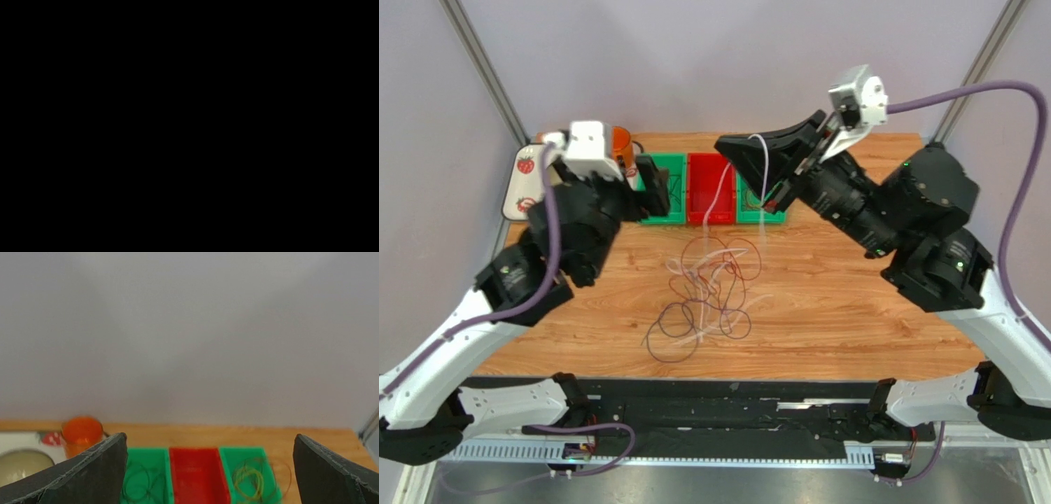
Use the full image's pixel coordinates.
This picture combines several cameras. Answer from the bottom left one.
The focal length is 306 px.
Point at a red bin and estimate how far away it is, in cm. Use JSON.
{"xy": [198, 487], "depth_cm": 74.1}
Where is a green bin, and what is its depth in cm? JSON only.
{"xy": [253, 483], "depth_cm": 78.2}
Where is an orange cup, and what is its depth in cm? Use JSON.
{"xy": [81, 433], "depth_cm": 72.2}
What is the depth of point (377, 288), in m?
0.687
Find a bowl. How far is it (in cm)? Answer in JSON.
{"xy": [13, 469], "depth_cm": 62.6}
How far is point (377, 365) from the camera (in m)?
0.860
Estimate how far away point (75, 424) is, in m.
0.709
